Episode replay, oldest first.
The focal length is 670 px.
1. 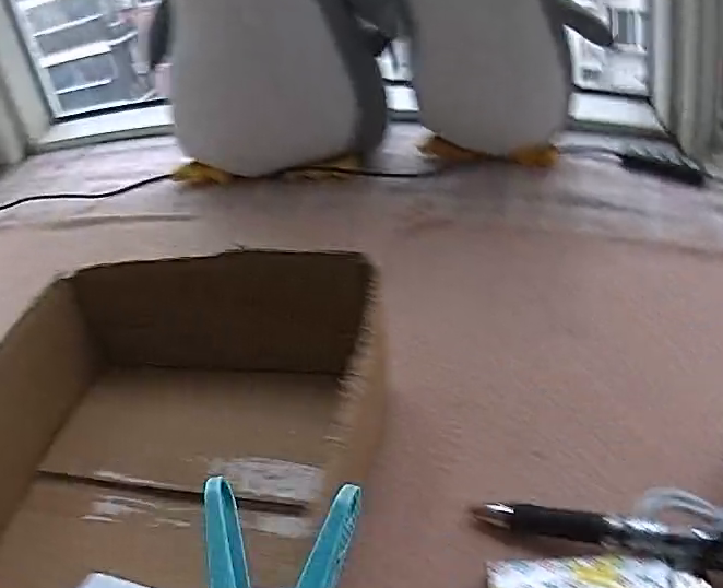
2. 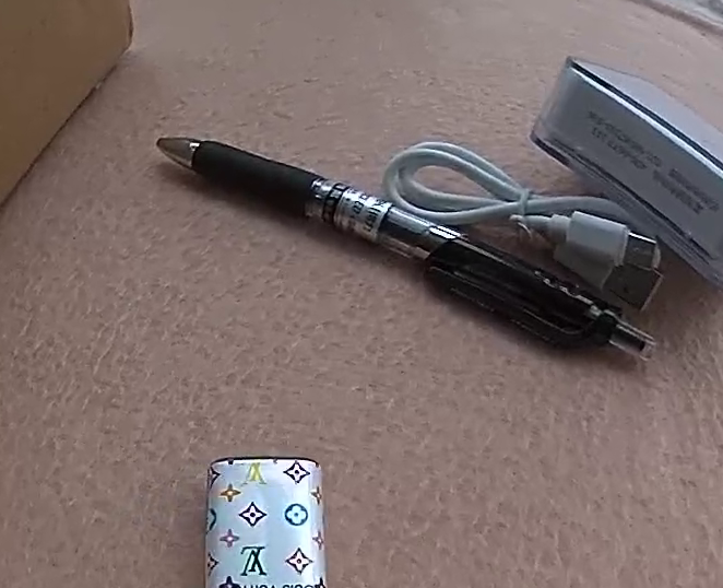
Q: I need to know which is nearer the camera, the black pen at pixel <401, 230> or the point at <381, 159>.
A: black pen at pixel <401, 230>
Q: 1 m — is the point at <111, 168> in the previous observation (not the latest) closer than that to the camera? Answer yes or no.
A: Yes.
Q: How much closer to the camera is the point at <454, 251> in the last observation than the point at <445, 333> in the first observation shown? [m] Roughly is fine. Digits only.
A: 0.17
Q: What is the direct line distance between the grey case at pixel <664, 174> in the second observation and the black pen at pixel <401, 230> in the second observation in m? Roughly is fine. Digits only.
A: 0.07
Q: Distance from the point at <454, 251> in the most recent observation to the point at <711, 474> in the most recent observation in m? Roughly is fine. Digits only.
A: 0.08
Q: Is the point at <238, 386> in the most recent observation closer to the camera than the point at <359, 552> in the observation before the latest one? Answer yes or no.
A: Yes.
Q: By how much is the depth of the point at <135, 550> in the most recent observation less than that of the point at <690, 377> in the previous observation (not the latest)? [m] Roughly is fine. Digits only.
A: 0.17
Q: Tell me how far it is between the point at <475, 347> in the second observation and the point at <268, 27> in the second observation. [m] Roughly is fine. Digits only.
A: 0.16
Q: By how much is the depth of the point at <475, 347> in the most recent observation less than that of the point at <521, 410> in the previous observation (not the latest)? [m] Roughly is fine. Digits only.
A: 0.13
